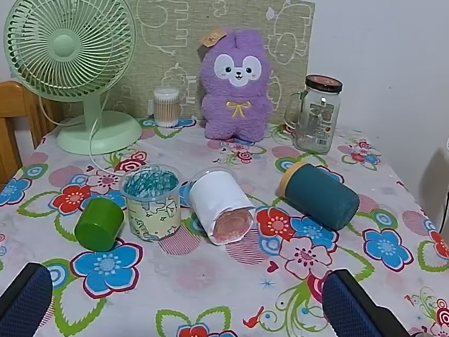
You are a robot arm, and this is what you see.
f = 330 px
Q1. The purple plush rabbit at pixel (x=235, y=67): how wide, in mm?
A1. That'd be about 124 mm.

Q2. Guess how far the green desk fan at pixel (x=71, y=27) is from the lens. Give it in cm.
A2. The camera is 43.0 cm from the green desk fan at pixel (x=71, y=27).

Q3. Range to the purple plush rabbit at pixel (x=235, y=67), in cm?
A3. 59.5 cm, roughly.

